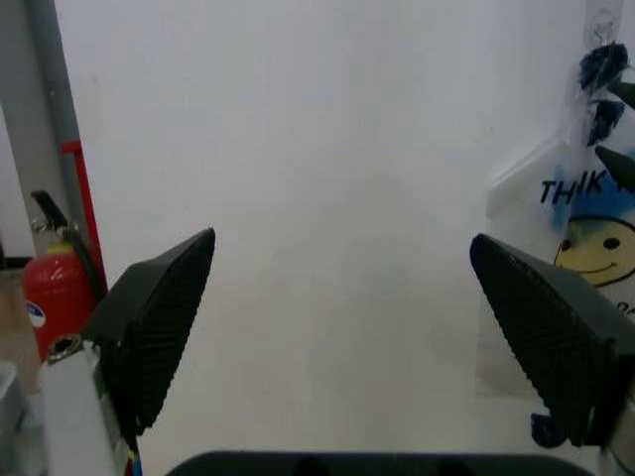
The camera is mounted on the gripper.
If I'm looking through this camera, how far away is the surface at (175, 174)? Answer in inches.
21.3 inches.
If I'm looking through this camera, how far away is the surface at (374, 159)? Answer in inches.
19.3 inches.
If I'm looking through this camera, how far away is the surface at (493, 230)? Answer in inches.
19.1 inches.
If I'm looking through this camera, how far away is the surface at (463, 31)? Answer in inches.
17.4 inches.
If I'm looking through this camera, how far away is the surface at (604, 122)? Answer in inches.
17.1 inches.
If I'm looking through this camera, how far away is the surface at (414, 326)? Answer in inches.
20.9 inches.
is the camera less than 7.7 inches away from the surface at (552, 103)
No.
